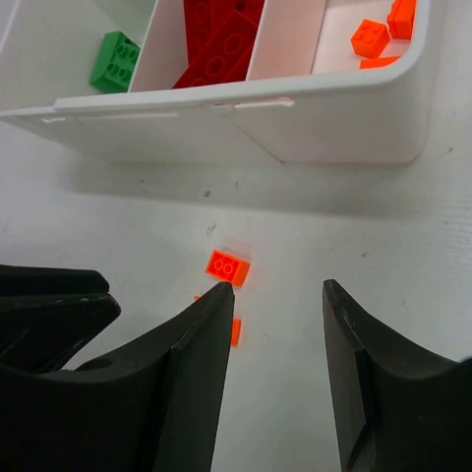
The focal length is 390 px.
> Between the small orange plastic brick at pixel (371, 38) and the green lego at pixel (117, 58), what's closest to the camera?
Closer: the small orange plastic brick
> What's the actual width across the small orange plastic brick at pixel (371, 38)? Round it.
Roughly 2 cm.
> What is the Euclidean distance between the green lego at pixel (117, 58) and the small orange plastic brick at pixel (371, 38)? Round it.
I'd say 21 cm.
